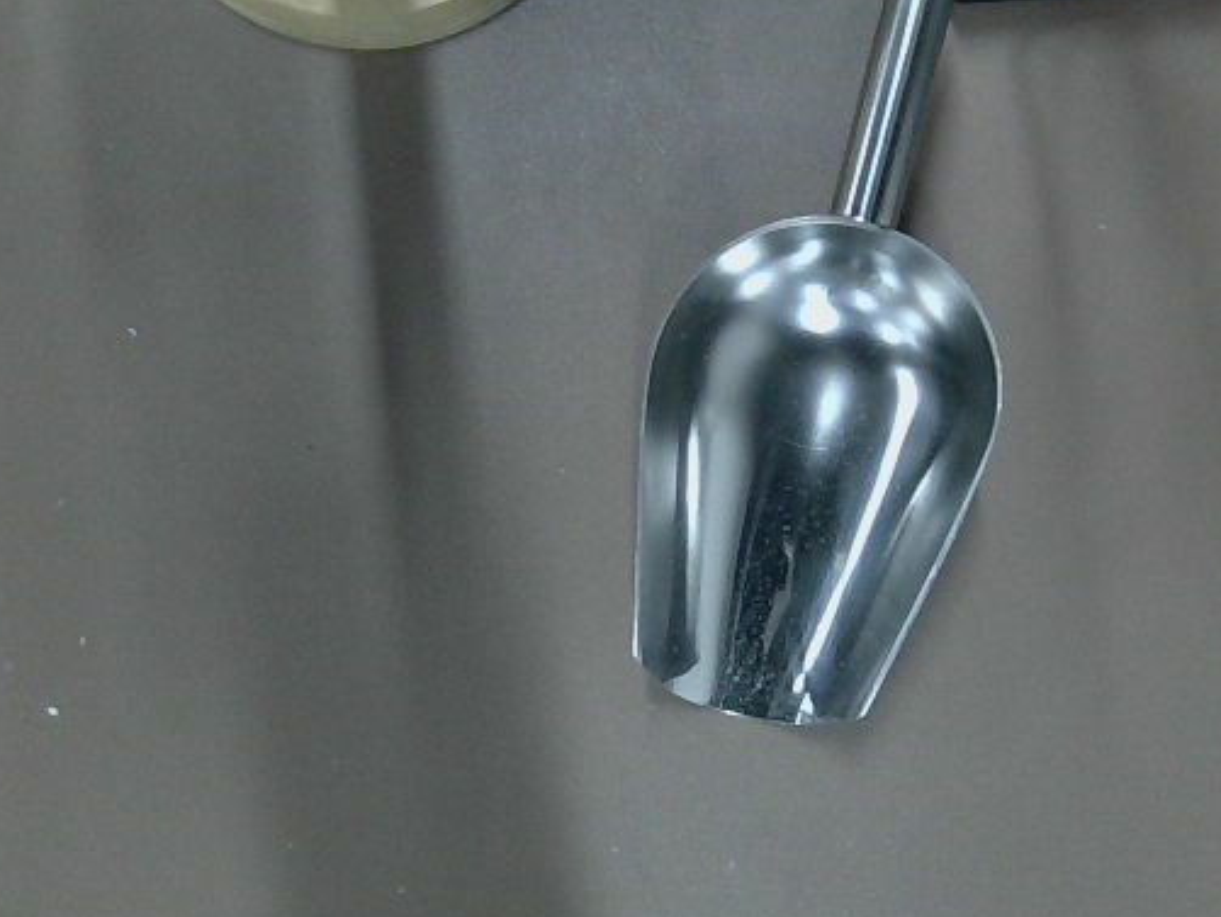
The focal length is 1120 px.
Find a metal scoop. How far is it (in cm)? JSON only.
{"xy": [823, 387], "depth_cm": 31.0}
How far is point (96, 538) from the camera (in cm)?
34.5
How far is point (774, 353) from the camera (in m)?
0.309
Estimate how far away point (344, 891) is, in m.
0.344
